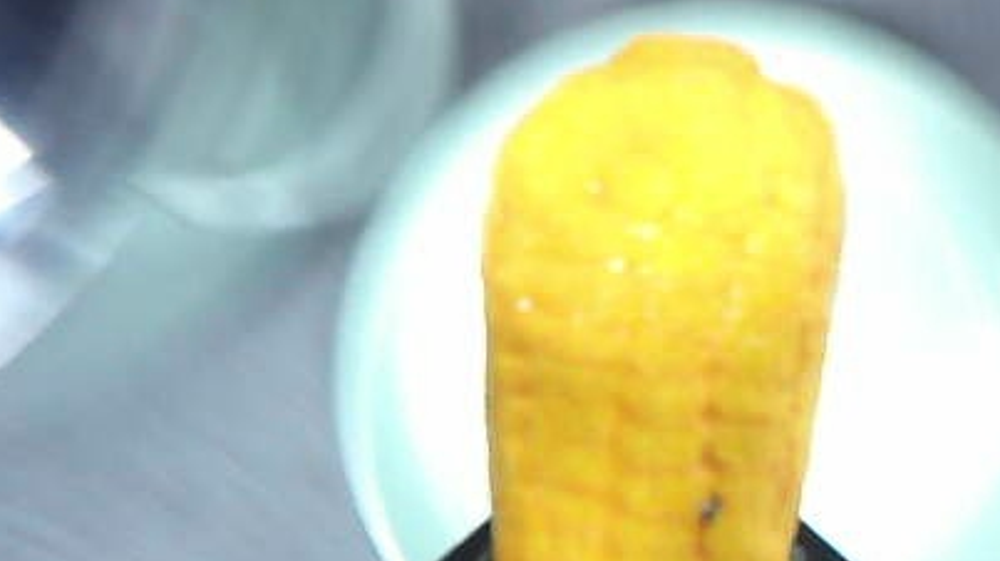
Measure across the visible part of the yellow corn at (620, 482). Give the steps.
Real size ≈ 2.8 cm
Edges: (492, 482), (800, 482)
Size in pixels = 800 - 492 = 308 px
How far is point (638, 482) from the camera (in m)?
0.095
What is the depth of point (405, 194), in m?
0.282
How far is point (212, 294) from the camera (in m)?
0.311
